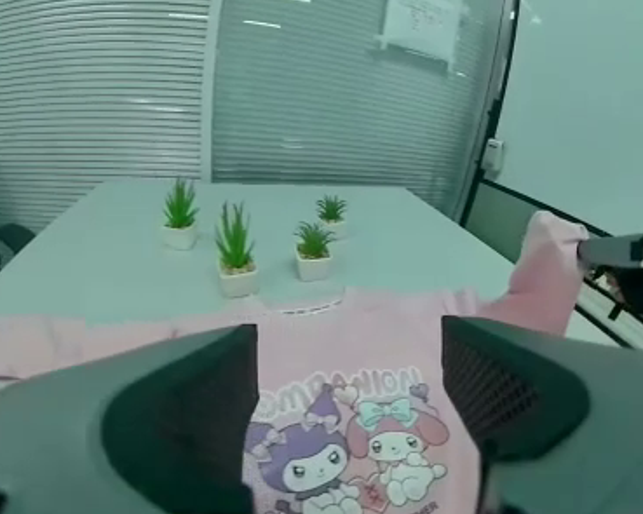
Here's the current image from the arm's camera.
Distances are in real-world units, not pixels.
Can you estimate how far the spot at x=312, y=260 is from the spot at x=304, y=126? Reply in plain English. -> The distance of the spot at x=304, y=126 from the spot at x=312, y=260 is about 57.4 centimetres.
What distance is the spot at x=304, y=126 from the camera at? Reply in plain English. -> The range from the camera to the spot at x=304, y=126 is 78.7 centimetres.
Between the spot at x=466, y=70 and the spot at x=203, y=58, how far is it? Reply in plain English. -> The distance from the spot at x=203, y=58 to the spot at x=466, y=70 is 98.3 centimetres.
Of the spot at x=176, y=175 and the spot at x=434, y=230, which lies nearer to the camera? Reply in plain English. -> Out of the spot at x=176, y=175 and the spot at x=434, y=230, closest to the camera is the spot at x=434, y=230.
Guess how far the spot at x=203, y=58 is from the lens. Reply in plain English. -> Judging by eye, the spot at x=203, y=58 is 59.1 centimetres from the camera.
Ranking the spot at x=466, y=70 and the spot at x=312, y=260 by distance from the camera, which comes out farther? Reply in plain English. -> Of the spot at x=466, y=70 and the spot at x=312, y=260, the camera is farther from the spot at x=466, y=70.
